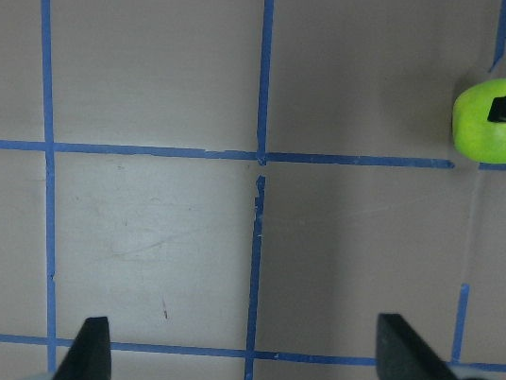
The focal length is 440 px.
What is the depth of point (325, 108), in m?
0.475
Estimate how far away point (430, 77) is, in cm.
46.5
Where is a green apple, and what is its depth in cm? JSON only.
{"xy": [480, 132], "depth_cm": 41.2}
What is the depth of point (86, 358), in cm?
12.0
